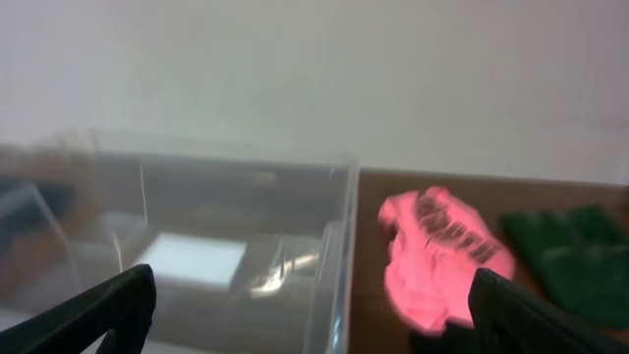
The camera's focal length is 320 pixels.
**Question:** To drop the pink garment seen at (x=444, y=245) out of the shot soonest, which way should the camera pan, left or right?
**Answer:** Left.

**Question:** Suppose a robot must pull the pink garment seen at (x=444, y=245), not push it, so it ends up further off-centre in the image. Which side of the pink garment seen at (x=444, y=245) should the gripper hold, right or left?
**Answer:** Right.

